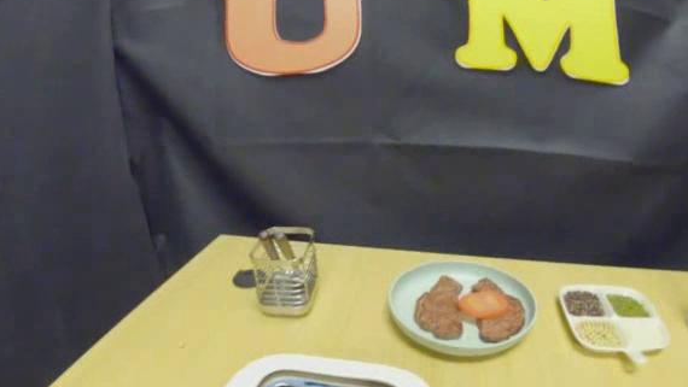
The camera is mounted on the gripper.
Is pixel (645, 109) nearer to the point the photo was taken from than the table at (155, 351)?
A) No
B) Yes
A
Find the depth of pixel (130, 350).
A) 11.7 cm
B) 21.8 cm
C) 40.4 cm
C
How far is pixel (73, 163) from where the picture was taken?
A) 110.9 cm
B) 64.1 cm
B
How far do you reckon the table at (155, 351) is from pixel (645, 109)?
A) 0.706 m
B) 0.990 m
B
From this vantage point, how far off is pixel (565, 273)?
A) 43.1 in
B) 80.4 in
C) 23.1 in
C
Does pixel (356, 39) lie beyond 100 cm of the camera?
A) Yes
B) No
B
